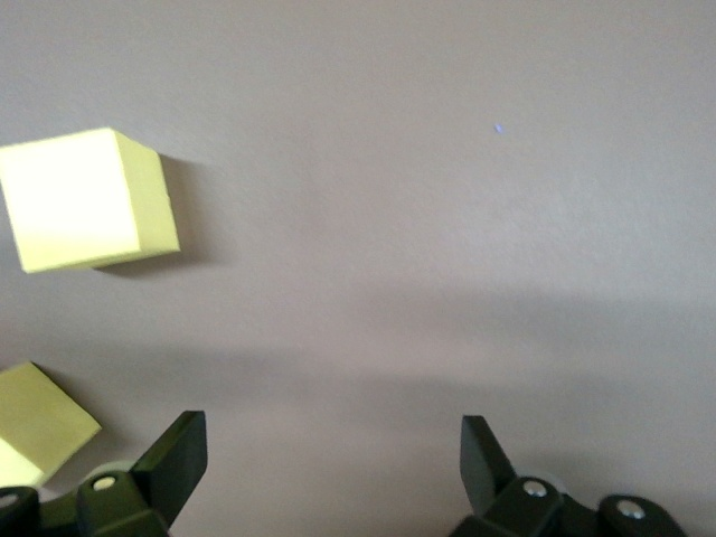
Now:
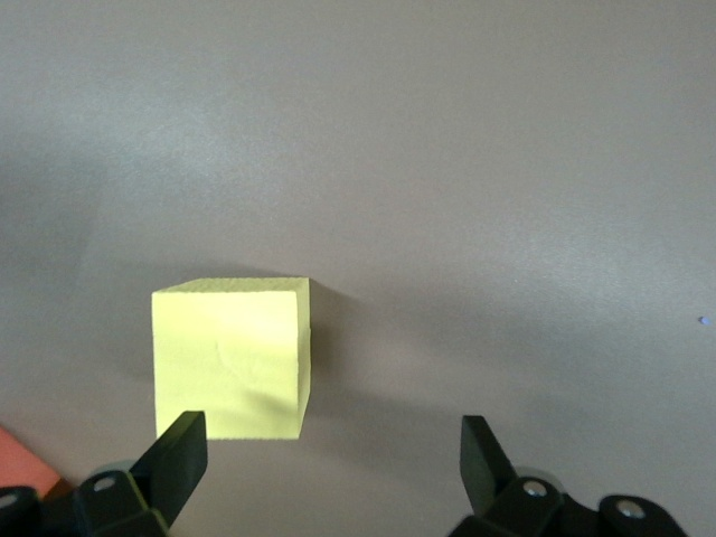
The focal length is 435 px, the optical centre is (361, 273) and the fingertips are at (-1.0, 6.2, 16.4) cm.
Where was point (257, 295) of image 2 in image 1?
[81, 138]
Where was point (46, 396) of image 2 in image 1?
out of view
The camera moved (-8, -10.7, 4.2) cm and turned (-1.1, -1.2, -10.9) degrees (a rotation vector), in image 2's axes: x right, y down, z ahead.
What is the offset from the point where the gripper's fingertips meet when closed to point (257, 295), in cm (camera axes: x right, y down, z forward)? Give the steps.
Same point in image 1: (81, 138)
Lens distortion: small
Without the rotation = (81, 138) rotated by (1.1, 1.2, 10.9) degrees = (123, 81)
Shift in y = 81 - 295 = -214 px
Pixels from centre = 81 - 273 = -192 px
Depth = (focal length × move down - pixels from centre × move ahead) / shift = (435 × (-10.7) - (-192) × 4.2) / (-214) = (-4654.5 - (-806.4)) / (-214) = -3848.1 / (-214) = 18.0 cm
Right of the camera = (x - centre x) × depth / focal length = (257 - 361) × 18.0 / 435 = -4.3 cm
Down from the camera = (y - centre y) × depth / focal length = (295 - 273) × 18.0 / 435 = 0.9 cm
From the fingertips = (right, down, depth) - fingertips = (-4.3, 0.9, 18.0) - (-1.0, 6.2, 16.4) = (-3.3, -5.3, 1.6) cm
Between the fingers? no
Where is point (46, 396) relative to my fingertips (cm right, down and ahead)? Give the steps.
Same point in image 1: out of view, so can't triangulate
Depth ≈ 24.0 cm
Right of the camera ≈ -17.6 cm
Down from the camera ≈ 6.9 cm
From the fingertips = (right, down, depth) - fingertips = (-17.6, 6.9, 24.0) - (-1.0, 6.2, 16.4) = (-16.6, 0.7, 7.6) cm
Between the fingers? no
